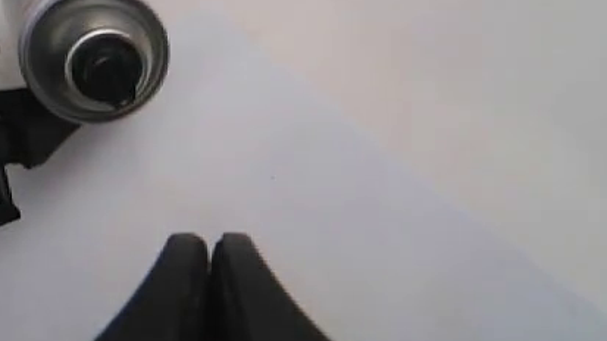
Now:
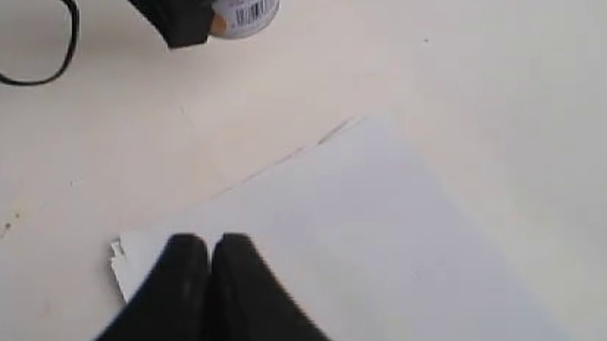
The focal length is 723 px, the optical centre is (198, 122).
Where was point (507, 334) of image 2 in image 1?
[386, 212]
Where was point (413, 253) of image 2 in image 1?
[267, 147]
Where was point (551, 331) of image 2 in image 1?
[437, 194]
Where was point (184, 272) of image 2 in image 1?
on the gripper
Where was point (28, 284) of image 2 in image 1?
out of view
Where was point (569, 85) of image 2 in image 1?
out of view
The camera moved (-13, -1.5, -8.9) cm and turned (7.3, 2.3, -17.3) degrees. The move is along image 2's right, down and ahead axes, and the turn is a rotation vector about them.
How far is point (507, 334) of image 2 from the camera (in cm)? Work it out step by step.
Same point in image 1: (386, 212)
Lens distortion: small
With the camera's turn undone = (386, 212) rotated by (-7.3, -2.3, 17.3) degrees = (311, 354)
Shift in x = 311 − 507 = -196 px
Pixels from centre = 311 − 198 = 113 px
Depth = (focal length × move right − pixels from centre × move ahead) ÷ shift = (723 × (-13) − 113 × (-8.9)) ÷ (-196) = (-9399 − (-1005.7)) ÷ (-196) = -8393.3 ÷ (-196) = 42.8 cm
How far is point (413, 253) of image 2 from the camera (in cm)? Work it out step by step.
Same point in image 1: (267, 147)
Lens distortion: small
With the camera's turn undone = (267, 147) rotated by (-7.3, -2.3, 17.3) degrees = (214, 254)
Shift in x = 214 − 413 = -199 px
Pixels from centre = 214 − 198 = 16 px
Depth = (focal length × move right − pixels from centre × move ahead) ÷ shift = (723 × (-13) − 16 × (-8.9)) ÷ (-199) = (-9399 − (-142.4)) ÷ (-199) = -9256.6 ÷ (-199) = 46.5 cm
